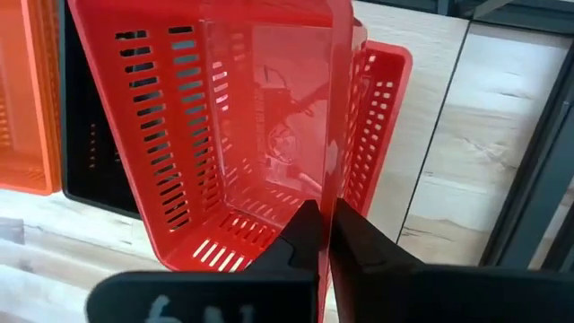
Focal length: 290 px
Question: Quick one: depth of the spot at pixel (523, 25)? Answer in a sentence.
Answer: Relative to the camera, the spot at pixel (523, 25) sits at a depth of 22.7 centimetres.

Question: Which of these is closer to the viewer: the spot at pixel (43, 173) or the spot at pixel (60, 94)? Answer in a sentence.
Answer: Comparing the spot at pixel (43, 173) with the spot at pixel (60, 94), the nearer to the camera is the spot at pixel (60, 94).

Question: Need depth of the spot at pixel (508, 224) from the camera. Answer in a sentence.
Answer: The range from the camera to the spot at pixel (508, 224) is 27.6 centimetres.

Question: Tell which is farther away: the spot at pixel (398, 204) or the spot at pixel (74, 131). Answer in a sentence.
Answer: Measured from the camera, the farther of the spot at pixel (398, 204) and the spot at pixel (74, 131) is the spot at pixel (398, 204).

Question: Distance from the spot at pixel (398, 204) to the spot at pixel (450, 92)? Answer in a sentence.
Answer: A string stretched from the spot at pixel (450, 92) to the spot at pixel (398, 204) would measure 11.2 centimetres.

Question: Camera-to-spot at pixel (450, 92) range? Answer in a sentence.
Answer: The range from the camera to the spot at pixel (450, 92) is 26.3 centimetres.

